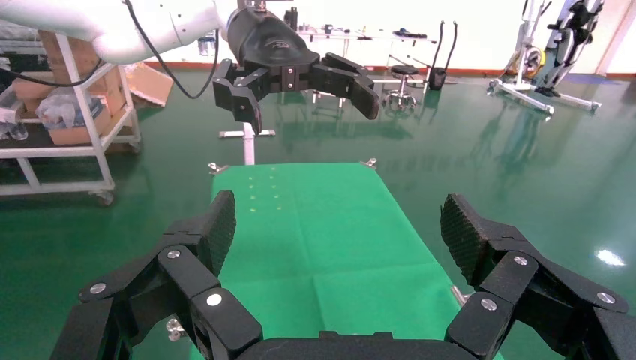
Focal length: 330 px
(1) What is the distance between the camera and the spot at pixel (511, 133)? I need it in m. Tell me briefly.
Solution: Roughly 3.57 meters from the viewpoint.
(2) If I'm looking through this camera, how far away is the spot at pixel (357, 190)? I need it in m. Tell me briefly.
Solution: Close to 1.16 meters.
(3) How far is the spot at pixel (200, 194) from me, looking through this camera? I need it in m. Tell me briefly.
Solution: Close to 2.39 meters.
